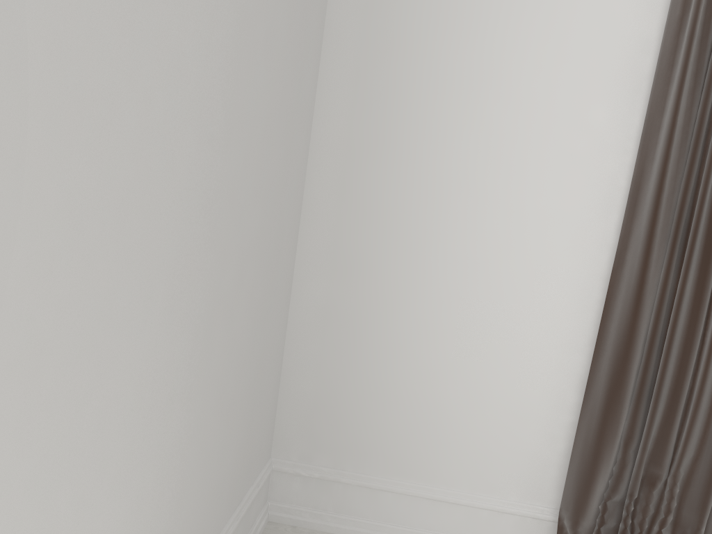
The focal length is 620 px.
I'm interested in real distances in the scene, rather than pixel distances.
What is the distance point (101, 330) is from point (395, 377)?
1.29 m

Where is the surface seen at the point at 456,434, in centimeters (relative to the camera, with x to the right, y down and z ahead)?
(32, 54, 199)

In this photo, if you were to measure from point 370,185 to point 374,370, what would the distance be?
595mm

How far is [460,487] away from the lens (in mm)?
2003

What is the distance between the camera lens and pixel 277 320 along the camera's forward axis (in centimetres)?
188

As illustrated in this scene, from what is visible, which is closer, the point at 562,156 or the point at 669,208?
the point at 669,208

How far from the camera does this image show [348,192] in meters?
1.97

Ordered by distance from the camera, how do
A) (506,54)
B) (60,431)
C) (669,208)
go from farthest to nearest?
(506,54) > (669,208) > (60,431)

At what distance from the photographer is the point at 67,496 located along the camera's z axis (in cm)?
80

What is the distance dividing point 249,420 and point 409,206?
2.66ft

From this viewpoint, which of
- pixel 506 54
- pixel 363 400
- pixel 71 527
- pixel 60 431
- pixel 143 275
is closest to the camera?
pixel 60 431

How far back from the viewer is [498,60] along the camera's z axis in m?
1.88

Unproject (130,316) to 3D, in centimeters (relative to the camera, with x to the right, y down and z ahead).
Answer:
(-33, 7, 90)

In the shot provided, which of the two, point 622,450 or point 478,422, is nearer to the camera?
point 622,450

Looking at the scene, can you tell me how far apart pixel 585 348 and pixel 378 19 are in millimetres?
1206

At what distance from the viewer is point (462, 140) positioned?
192 centimetres

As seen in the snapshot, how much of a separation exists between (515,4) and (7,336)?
172cm

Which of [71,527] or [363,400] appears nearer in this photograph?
[71,527]

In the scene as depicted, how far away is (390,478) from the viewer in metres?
2.03

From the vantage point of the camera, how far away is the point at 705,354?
1.75 meters

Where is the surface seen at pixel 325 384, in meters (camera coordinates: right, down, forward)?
(-0.10, 0.39, 2.03)

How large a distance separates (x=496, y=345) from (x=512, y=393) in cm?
16

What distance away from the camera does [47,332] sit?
71 cm
